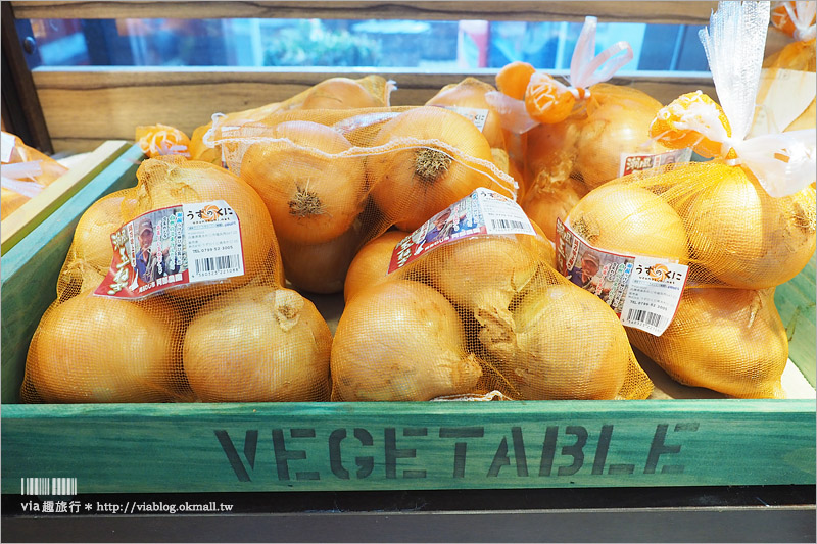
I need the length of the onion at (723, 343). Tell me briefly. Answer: Roughly 9.9 cm.
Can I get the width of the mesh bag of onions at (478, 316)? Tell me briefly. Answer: Maybe 15.8 cm.
